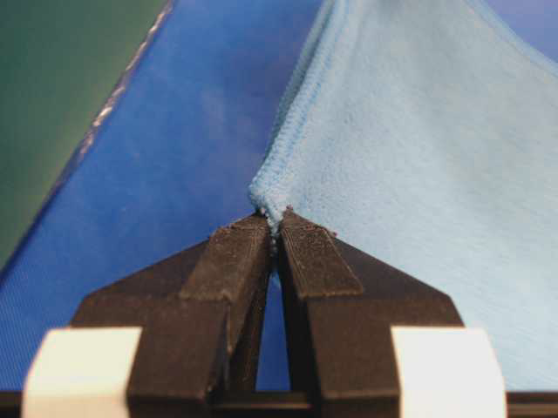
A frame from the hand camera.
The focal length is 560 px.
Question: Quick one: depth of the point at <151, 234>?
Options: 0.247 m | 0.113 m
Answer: 0.247 m

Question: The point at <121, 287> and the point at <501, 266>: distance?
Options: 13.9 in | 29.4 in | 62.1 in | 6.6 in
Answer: 6.6 in

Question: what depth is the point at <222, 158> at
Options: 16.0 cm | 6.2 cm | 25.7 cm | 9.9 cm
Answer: 25.7 cm

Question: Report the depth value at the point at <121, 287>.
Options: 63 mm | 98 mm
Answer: 98 mm

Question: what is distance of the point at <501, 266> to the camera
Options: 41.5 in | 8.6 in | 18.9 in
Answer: 8.6 in

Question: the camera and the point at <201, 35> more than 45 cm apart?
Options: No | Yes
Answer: No

